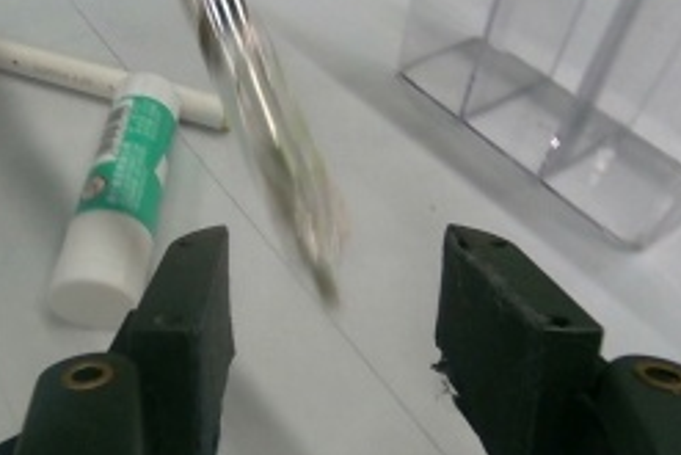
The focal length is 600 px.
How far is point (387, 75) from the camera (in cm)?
26.9
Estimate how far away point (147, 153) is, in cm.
19.8
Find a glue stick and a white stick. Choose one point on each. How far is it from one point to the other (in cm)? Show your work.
Glue stick: pixel (103, 263), depth ≈ 16.5 cm
White stick: pixel (92, 78), depth ≈ 24.8 cm
Offset across the image ≈ 7.9 cm
Depth offset = 24.8 - 16.5 = 8.3 cm
Straight-line distance = √(offset across the image² + depth offset²) = √(7.9² + 8.3²) = 11.5 cm
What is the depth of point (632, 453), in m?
0.06
